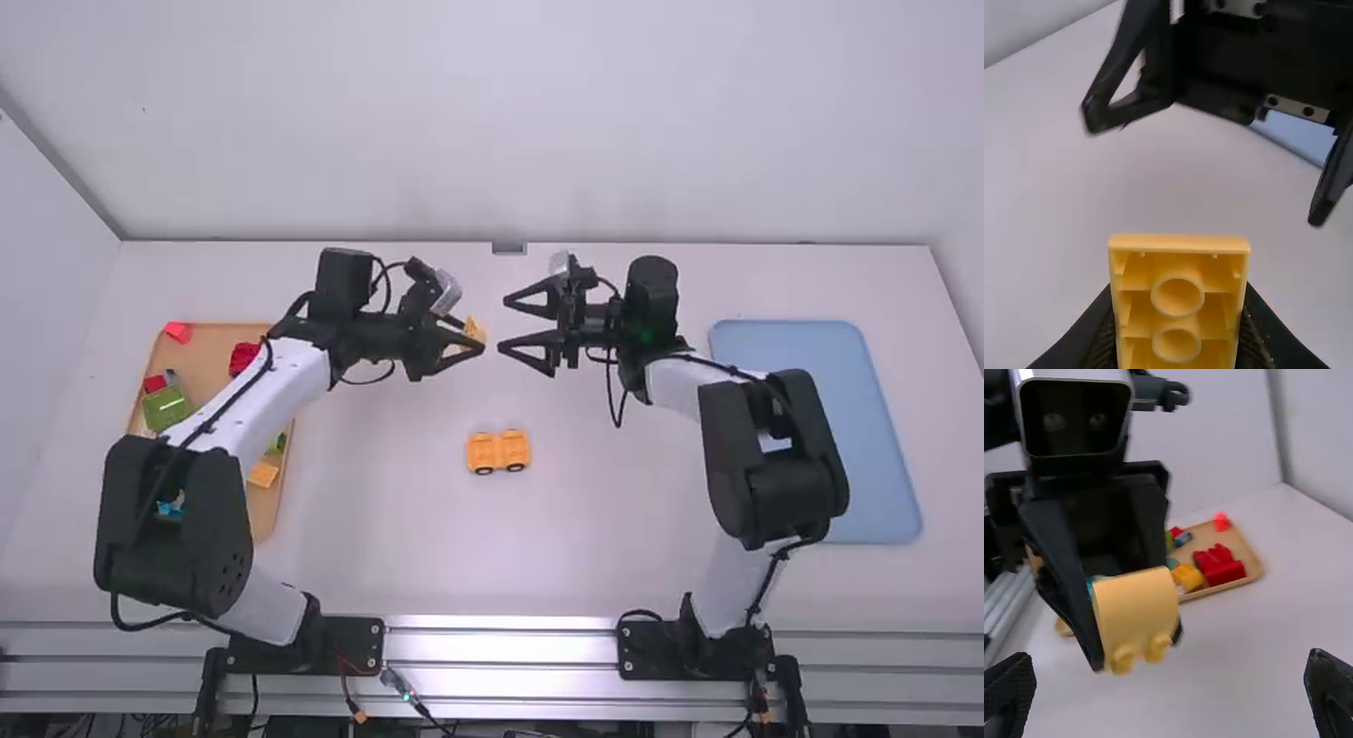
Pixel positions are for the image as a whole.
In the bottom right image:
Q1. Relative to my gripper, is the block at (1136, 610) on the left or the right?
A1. left

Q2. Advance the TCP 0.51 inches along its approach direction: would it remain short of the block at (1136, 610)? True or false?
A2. true

